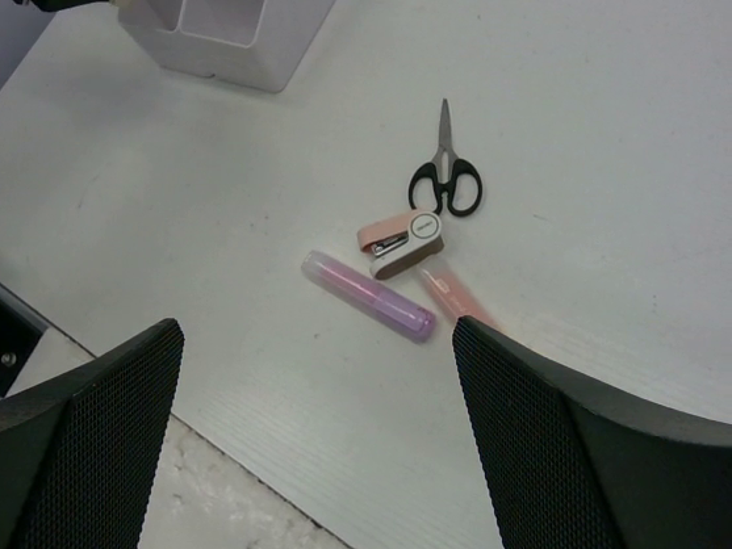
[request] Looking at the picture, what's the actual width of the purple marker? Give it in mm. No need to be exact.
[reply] Approximately 27 millimeters.
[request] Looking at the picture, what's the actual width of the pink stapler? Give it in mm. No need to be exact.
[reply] Approximately 40 millimeters.
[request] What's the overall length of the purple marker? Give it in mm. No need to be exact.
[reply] I'd say 119 millimeters.
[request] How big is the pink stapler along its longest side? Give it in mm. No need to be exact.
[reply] I'd put the pink stapler at 58 millimeters.
